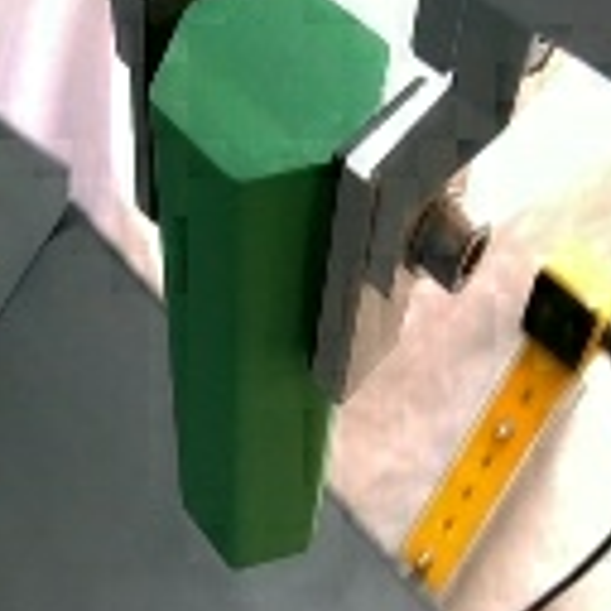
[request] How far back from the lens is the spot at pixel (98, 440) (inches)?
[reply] 18.4 in
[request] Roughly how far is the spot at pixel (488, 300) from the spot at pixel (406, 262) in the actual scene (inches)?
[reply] 17.0 in
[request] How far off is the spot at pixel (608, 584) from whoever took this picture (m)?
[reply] 0.489 m
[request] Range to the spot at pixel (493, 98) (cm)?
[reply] 10.1 cm
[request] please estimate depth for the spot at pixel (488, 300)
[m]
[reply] 0.535 m
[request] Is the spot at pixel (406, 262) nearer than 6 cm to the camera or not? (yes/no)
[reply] No
